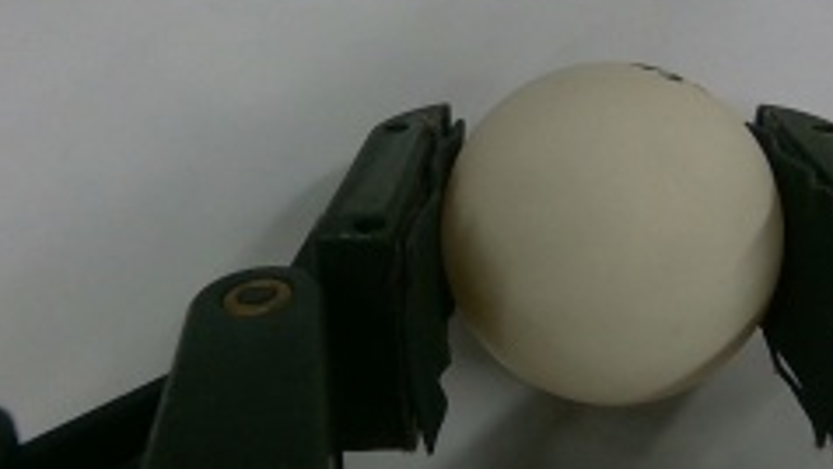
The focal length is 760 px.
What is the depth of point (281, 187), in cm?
11.5
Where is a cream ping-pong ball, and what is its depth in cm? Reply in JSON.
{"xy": [610, 239], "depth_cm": 6.7}
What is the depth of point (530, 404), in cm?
10.4
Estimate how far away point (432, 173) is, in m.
0.080
